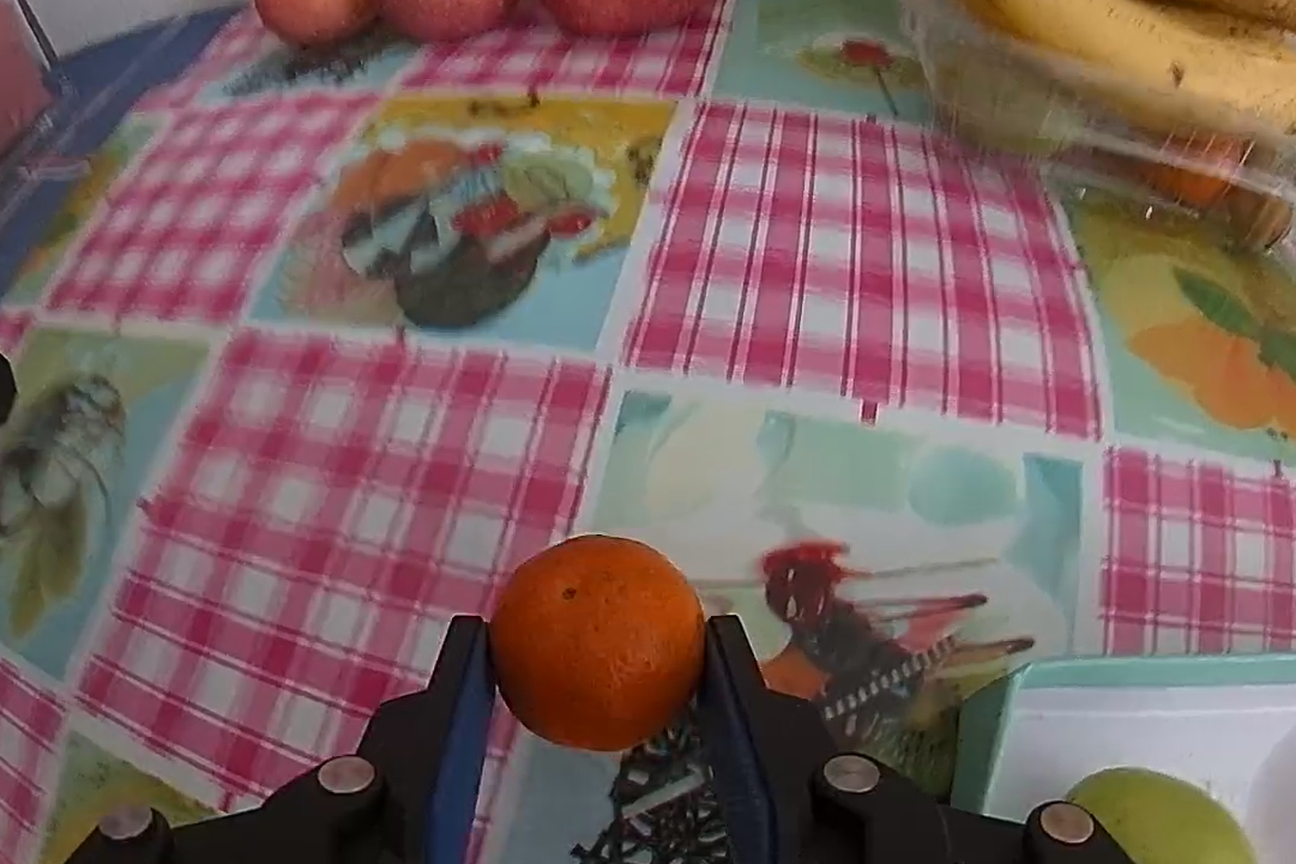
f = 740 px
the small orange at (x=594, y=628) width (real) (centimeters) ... 3.2
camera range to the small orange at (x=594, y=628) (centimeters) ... 10.5
